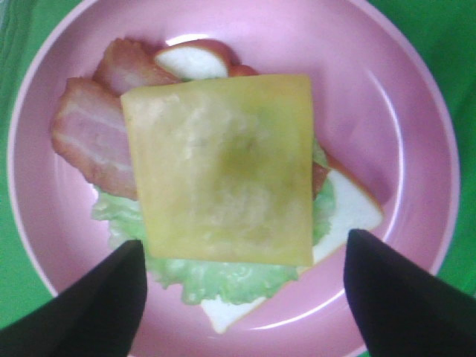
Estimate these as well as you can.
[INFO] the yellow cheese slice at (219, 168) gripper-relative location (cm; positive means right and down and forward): [-1, -1, 5]
